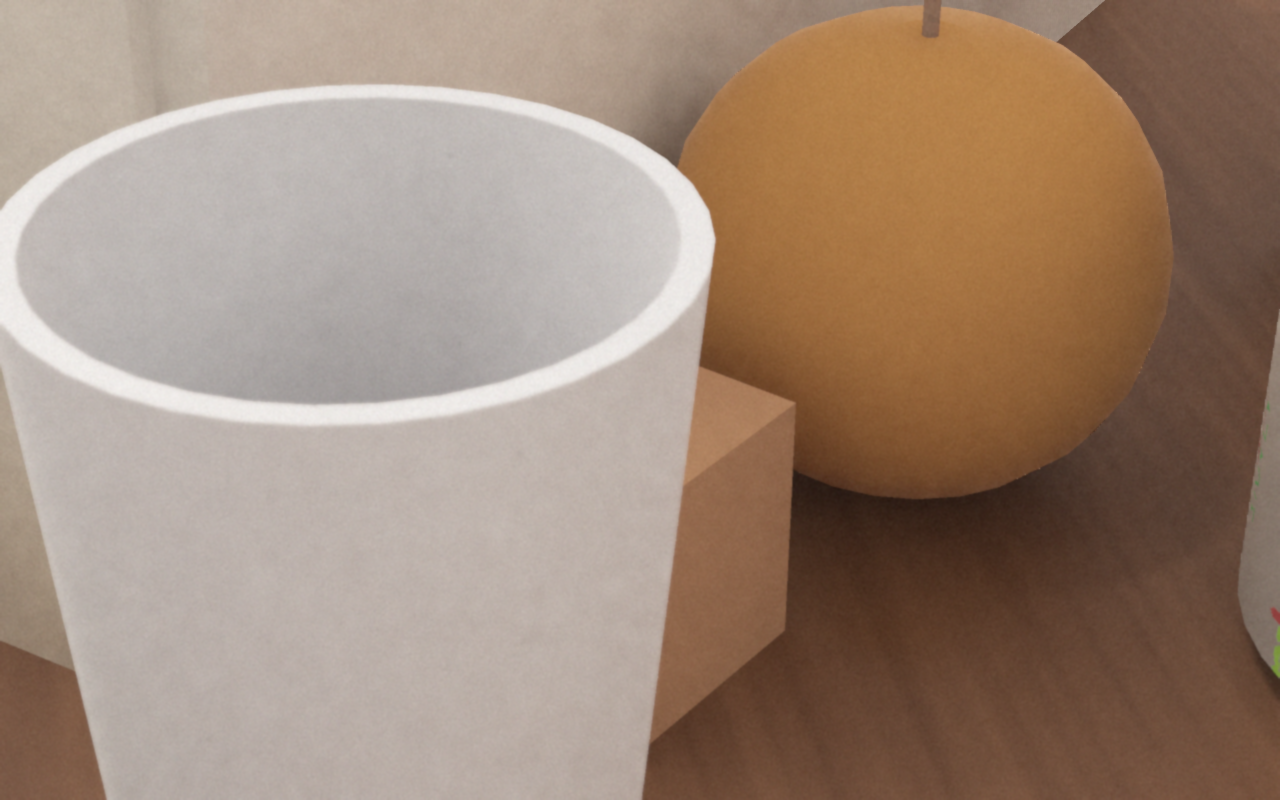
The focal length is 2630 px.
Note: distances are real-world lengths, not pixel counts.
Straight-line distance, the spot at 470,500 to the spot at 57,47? Somewhere around 0.117 meters.
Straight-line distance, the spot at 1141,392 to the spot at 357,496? Somewhere around 0.241 meters.
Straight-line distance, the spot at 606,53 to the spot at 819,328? Somewhere around 0.055 meters.
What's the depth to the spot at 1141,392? Depth: 0.434 meters.
